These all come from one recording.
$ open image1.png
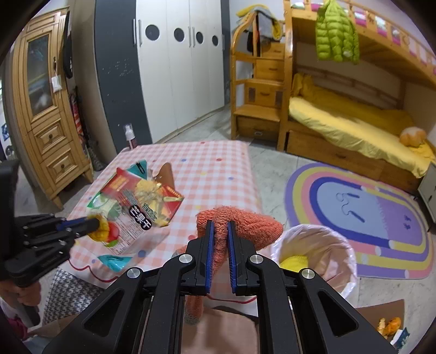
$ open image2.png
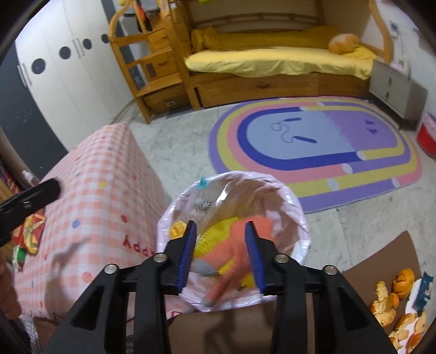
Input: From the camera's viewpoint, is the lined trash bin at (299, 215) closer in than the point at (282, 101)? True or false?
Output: True.
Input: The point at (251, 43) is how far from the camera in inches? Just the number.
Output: 54.5
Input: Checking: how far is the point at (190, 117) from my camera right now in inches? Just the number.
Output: 44.9
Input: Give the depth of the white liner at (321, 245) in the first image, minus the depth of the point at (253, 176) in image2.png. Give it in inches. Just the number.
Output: 4.2
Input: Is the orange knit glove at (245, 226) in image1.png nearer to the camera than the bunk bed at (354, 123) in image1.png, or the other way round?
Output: orange knit glove
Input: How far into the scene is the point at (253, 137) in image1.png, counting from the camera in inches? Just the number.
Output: 60.1
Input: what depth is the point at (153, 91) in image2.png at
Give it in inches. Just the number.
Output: 42.3
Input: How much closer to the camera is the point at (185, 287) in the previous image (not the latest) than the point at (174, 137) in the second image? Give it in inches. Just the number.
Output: 37.8
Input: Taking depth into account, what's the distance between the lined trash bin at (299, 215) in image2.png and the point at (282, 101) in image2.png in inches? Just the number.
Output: 41.5
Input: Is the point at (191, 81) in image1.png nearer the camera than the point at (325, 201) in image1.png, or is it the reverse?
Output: point at (325, 201) in image1.png
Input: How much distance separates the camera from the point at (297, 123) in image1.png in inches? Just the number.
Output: 44.5
